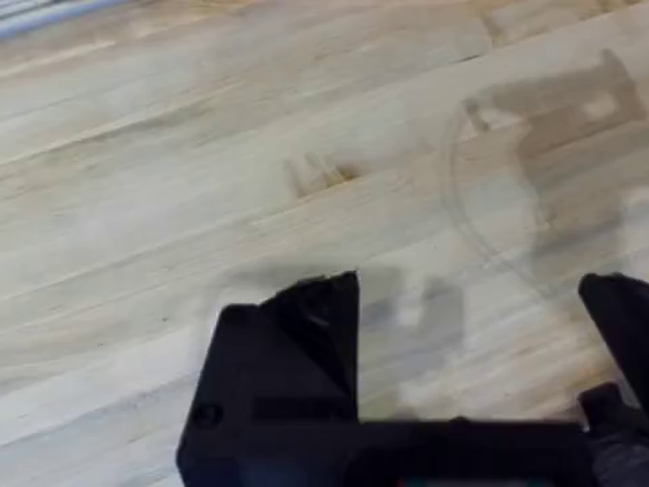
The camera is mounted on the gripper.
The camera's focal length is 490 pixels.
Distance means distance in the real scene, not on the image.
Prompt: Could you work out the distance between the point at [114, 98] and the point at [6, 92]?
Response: 4.4 inches

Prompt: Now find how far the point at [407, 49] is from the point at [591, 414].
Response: 18.5 inches

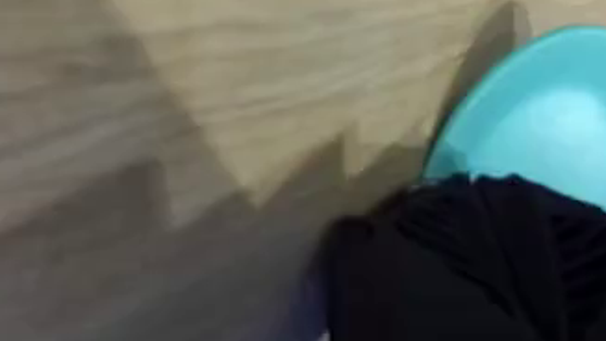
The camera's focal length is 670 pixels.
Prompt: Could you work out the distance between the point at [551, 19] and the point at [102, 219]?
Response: 9.1 inches

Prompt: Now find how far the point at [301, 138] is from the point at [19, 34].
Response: 2.6 inches

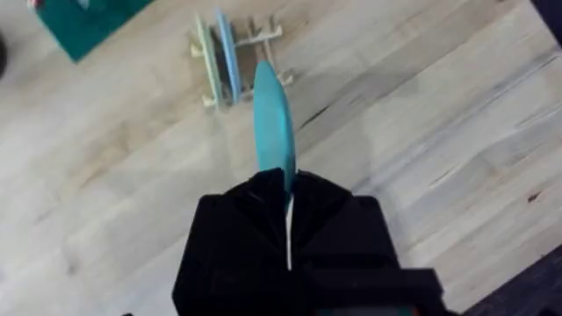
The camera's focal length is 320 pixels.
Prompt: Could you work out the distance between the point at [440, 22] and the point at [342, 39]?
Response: 5.5 inches

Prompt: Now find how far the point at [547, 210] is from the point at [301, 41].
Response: 16.6 inches

